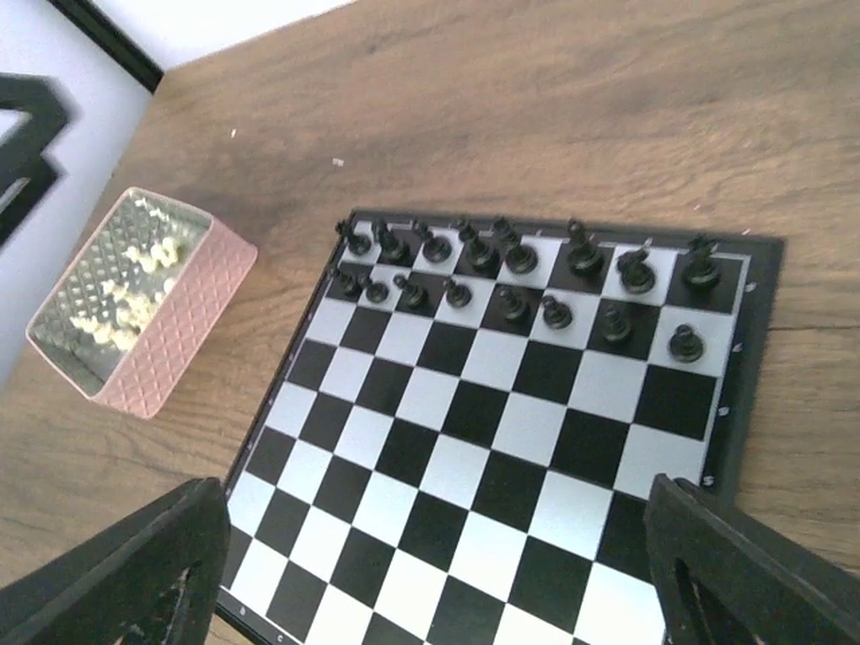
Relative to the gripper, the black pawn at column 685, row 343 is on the right.
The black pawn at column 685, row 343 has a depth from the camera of 24.1 centimeters.
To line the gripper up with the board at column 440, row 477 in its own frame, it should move 0.3 centimeters to the right and 12.1 centimeters down.
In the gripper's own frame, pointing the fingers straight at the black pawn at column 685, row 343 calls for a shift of 11.6 centimeters to the right and 3.9 centimeters down.
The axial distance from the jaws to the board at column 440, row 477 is 14.6 centimeters.
